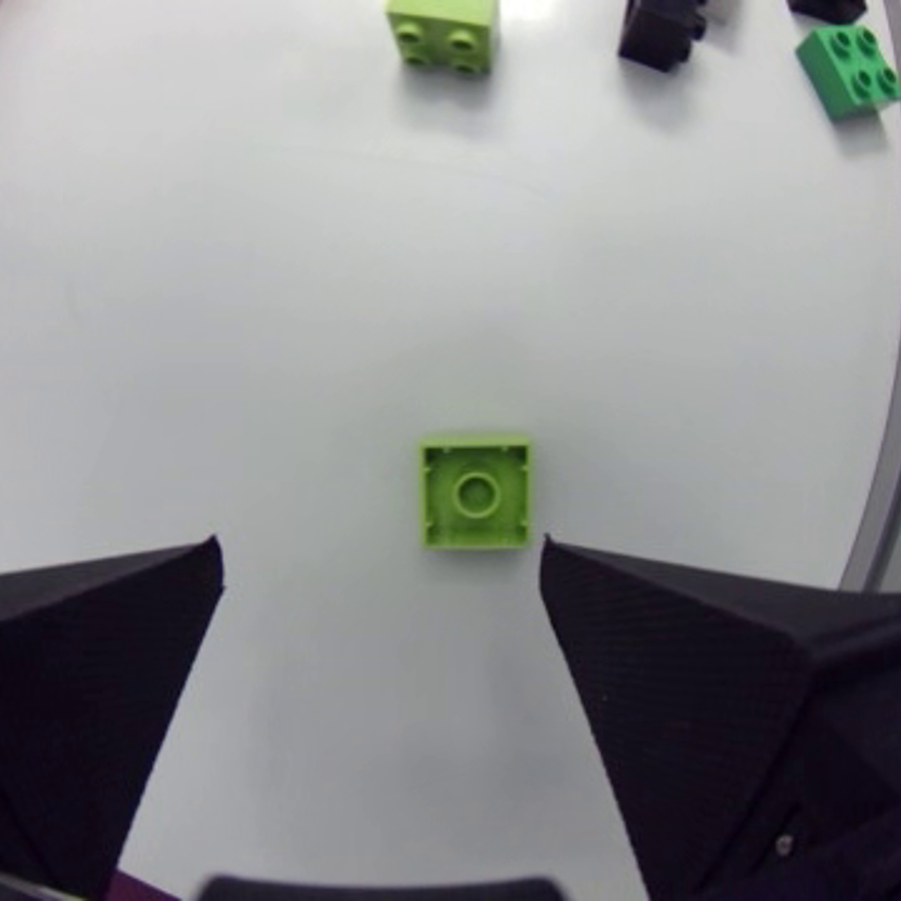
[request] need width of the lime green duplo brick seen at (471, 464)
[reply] approx. 3.2 cm
